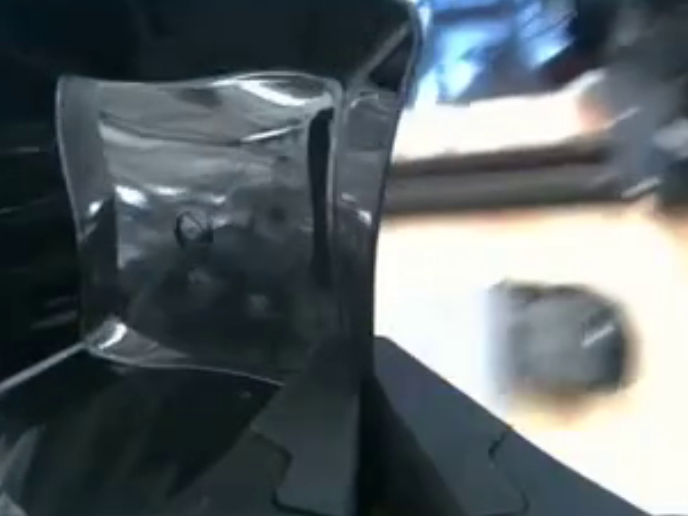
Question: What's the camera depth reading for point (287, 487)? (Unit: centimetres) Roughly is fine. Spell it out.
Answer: Six centimetres

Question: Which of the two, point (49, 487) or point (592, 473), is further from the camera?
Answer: Point (592, 473)

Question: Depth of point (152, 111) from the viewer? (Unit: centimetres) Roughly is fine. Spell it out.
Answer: Fourteen centimetres

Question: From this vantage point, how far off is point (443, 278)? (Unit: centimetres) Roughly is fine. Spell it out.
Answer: Fifty-three centimetres

